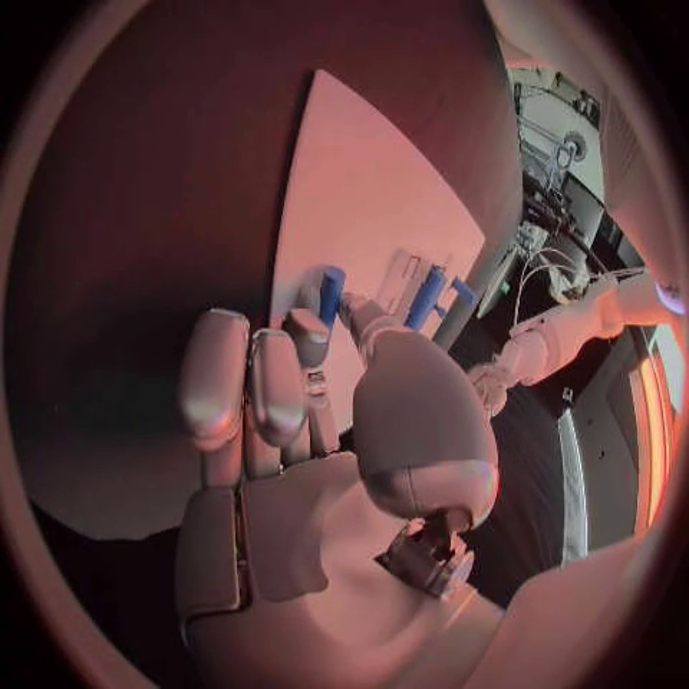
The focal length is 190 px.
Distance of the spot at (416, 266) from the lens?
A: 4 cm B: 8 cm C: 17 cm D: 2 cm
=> C
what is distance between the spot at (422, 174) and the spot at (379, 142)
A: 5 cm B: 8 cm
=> A
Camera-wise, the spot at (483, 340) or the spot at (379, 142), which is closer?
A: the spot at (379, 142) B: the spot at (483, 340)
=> A
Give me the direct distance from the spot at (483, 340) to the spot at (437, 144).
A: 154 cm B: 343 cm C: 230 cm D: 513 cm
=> C
